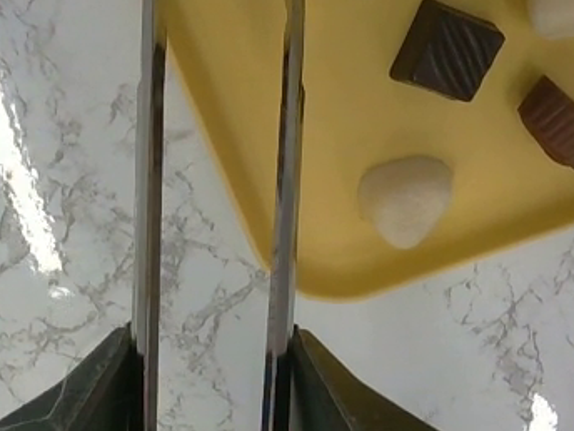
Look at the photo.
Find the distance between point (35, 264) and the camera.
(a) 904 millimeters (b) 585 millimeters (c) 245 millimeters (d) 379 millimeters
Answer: c
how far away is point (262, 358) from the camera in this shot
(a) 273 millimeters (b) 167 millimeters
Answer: a
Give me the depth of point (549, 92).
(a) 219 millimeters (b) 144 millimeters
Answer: a
